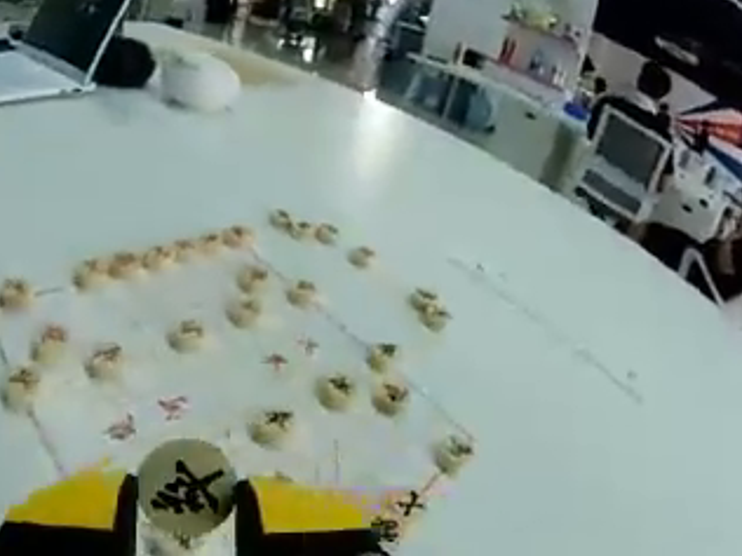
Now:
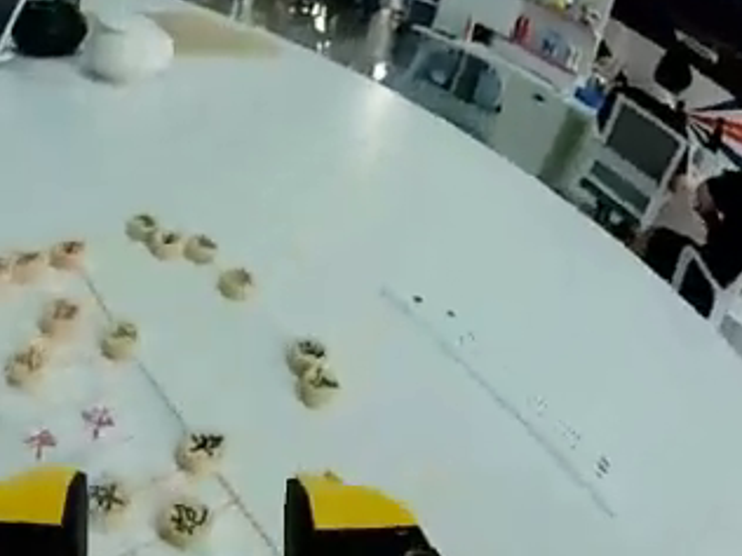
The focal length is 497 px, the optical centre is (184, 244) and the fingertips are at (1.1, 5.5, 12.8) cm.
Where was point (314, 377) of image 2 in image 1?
[433, 311]
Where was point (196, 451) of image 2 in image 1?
[382, 356]
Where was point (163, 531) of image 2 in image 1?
[381, 405]
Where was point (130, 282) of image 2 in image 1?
[287, 256]
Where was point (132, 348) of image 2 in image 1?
[313, 297]
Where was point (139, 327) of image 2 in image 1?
[313, 283]
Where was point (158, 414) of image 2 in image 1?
[344, 339]
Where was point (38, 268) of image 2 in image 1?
[216, 247]
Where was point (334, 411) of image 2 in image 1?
[452, 335]
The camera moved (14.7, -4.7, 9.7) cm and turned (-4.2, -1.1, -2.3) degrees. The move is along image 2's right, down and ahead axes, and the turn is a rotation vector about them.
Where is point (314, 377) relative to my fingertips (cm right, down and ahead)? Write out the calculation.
Match in image 1: (433, 311)
Lens distortion: too large to triangulate
Depth ≈ 30.2 cm
Right of the camera ≈ 8.3 cm
Down from the camera ≈ 8.5 cm
Offset = (right, down, depth) - fingertips = (8.3, 8.5, 30.2) - (1.1, 5.5, 12.8) = (7.2, 3.0, 17.4) cm
If I closed now, would that point be between the fingertips? no
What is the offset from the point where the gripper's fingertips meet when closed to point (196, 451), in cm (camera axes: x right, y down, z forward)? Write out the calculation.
Match in image 1: (382, 356)
Lens distortion: too large to triangulate
Depth ≈ 24.8 cm
Right of the camera ≈ 0.6 cm
Down from the camera ≈ 11.0 cm
Offset = (right, down, depth) - fingertips = (0.6, 11.0, 24.8) - (1.1, 5.5, 12.8) = (-0.5, 5.5, 12.0) cm
If I closed now, would that point be between the fingertips? no
